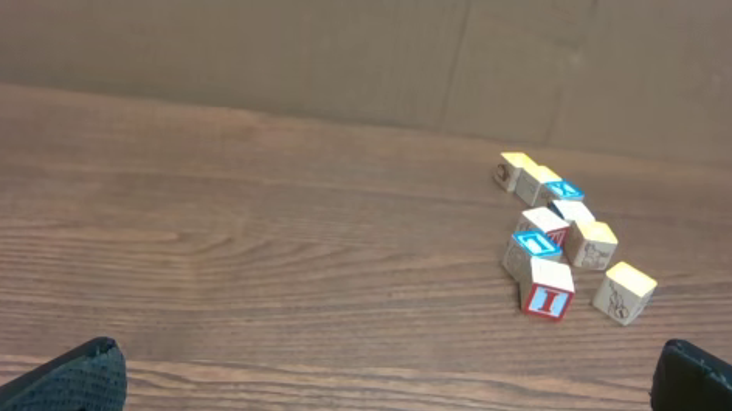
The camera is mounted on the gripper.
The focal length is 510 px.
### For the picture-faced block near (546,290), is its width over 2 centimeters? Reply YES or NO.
YES.

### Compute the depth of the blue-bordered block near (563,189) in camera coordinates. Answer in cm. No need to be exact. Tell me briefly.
The estimated depth of the blue-bordered block near (563,189) from the camera is 48 centimeters.

